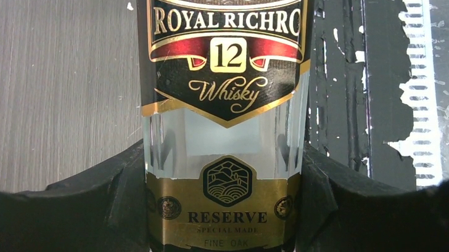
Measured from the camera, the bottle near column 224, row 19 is 94 mm away.
